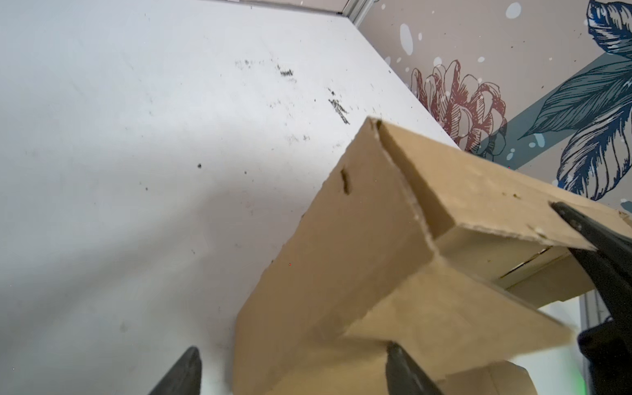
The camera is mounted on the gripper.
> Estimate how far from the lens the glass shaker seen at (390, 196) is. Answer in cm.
glass shaker not visible
> Give the pixel coordinates of a plain brown corrugated-cardboard paper box.
(348, 237)
